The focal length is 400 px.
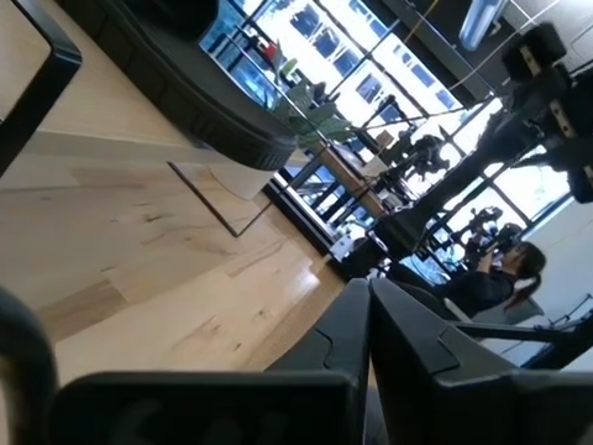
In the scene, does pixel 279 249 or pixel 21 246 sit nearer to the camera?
pixel 21 246

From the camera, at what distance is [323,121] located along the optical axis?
652mm

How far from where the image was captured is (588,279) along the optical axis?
3.897 metres

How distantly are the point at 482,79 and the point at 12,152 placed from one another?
448.0 cm

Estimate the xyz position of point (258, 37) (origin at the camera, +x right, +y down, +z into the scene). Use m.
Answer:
(-0.366, -1.840, 4.042)

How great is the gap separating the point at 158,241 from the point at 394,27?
13.622 feet

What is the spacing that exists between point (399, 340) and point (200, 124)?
0.189 metres

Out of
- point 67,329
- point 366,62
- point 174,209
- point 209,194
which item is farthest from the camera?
point 366,62

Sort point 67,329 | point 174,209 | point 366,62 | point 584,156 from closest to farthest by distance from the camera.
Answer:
point 67,329, point 584,156, point 174,209, point 366,62

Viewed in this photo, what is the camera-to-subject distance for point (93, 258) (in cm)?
34.1

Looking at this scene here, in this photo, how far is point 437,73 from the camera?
12.889 ft

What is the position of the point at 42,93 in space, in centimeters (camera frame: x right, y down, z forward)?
(-7.1, -3.6, 11.9)

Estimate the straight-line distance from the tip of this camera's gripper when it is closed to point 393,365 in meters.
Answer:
0.031

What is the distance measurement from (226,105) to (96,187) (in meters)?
0.238

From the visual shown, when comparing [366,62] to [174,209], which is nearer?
[174,209]

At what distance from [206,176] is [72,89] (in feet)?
1.532

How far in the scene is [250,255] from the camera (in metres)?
0.558

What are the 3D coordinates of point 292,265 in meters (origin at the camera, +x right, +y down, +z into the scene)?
(-0.005, 0.068, 0.639)

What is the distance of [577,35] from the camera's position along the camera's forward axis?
3196 mm

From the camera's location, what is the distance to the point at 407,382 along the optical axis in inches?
2.71

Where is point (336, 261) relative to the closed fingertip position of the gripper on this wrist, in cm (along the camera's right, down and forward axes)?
(6.0, 5.7, 67.7)

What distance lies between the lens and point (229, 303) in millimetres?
437

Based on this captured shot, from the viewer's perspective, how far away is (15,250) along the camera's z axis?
293 mm

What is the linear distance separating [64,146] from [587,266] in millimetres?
4896

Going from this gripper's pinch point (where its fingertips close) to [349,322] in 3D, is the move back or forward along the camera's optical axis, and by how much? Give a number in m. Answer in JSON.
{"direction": "back", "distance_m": 0.032}

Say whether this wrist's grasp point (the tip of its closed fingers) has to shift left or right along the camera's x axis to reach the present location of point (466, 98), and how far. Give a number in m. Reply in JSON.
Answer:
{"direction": "right", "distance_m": 1.709}
